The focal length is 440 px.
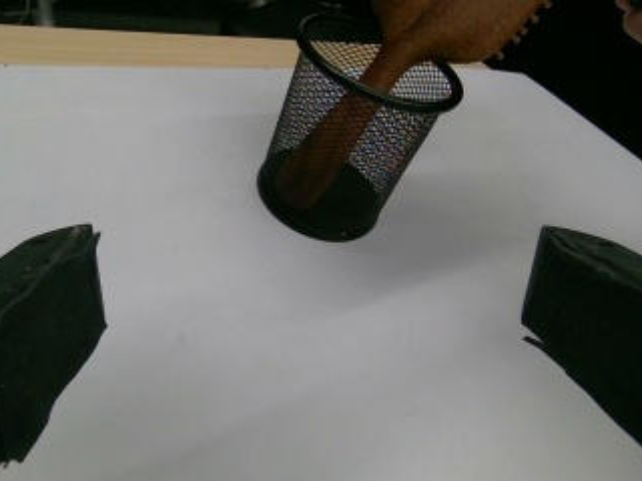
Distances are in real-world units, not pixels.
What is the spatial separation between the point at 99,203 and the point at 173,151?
65 millimetres

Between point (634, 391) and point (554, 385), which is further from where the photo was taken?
point (554, 385)

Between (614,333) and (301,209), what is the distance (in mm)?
193

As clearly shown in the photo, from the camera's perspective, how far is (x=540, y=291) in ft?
0.284

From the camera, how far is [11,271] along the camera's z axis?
6.3cm

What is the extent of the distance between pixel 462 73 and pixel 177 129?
1.233ft

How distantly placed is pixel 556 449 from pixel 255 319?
0.530ft

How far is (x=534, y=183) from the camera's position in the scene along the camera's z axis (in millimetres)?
403

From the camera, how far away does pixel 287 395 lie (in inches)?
7.55

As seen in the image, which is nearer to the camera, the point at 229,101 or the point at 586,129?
the point at 229,101

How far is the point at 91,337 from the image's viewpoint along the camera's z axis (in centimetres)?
7.7

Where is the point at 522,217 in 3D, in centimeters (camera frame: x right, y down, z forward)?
(15.8, -1.8, 35.7)

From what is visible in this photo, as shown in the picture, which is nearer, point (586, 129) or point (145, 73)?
point (145, 73)

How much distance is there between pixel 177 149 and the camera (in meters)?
0.275

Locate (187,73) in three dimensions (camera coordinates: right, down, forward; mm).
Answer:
(-107, -134, 340)

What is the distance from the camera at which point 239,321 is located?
208mm

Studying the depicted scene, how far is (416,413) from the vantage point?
20.9 cm
